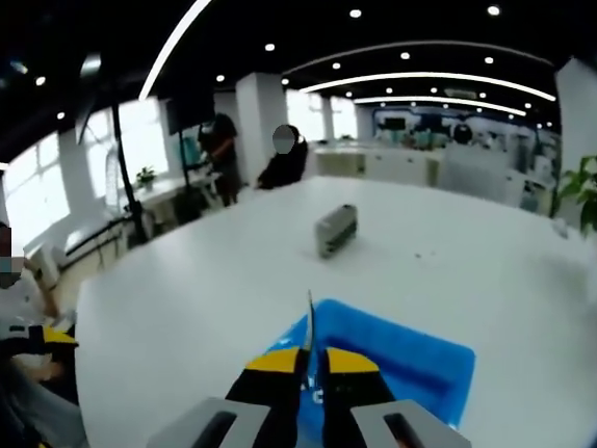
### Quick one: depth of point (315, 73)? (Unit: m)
It's roughly 3.809 m from the lens.

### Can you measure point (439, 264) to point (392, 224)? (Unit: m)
Best guess: 0.191 m.

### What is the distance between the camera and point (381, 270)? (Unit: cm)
I'd say 34.1 cm.

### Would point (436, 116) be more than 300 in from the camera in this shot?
No

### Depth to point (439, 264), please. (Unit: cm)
It's about 32.7 cm away.

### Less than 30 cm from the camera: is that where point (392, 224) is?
No

